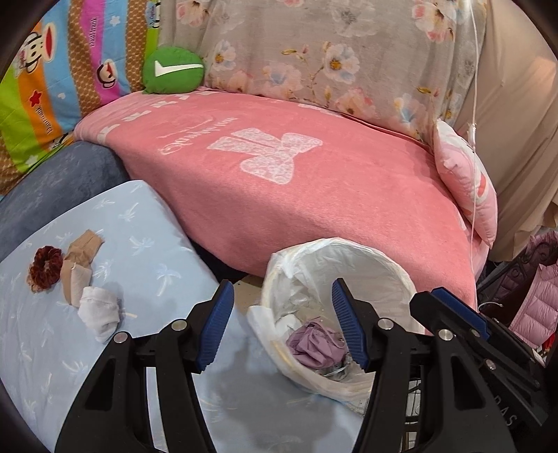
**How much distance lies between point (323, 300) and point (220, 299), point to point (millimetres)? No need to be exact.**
approximately 403 mm

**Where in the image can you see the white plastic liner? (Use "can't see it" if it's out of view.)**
(366, 258)

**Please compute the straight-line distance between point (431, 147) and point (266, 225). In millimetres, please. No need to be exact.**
approximately 824 mm

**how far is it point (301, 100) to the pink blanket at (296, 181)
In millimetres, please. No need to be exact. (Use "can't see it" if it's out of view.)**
approximately 674 mm

